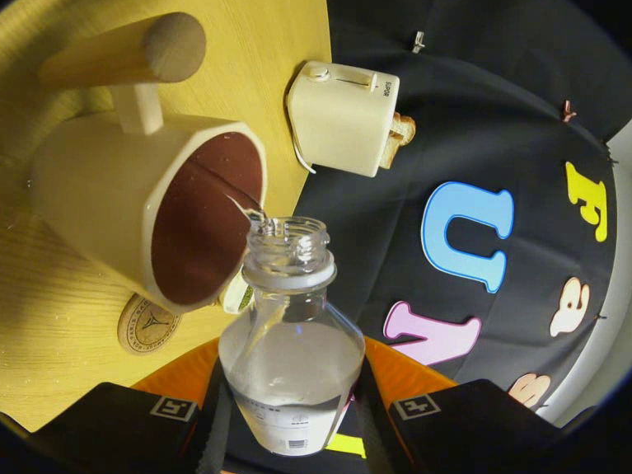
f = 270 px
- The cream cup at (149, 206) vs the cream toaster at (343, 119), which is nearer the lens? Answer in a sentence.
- In the comparison between the cream cup at (149, 206) and the cream toaster at (343, 119), the closer to the camera is the cream cup.
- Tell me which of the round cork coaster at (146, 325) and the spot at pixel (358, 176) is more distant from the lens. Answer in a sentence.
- Between the round cork coaster at (146, 325) and the spot at pixel (358, 176), the greater distance from the camera belongs to the spot at pixel (358, 176).
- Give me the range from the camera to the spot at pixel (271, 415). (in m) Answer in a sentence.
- The camera sees the spot at pixel (271, 415) at a depth of 0.091 metres.
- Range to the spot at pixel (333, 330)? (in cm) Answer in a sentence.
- From where the picture was taken, the spot at pixel (333, 330) is about 9.9 centimetres away.
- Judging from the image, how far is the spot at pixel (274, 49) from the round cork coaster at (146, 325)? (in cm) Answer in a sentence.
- The estimated distance from the round cork coaster at (146, 325) to the spot at pixel (274, 49) is 38.4 centimetres.
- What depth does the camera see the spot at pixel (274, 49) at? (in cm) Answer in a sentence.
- From the lens, the spot at pixel (274, 49) is about 26.1 centimetres away.
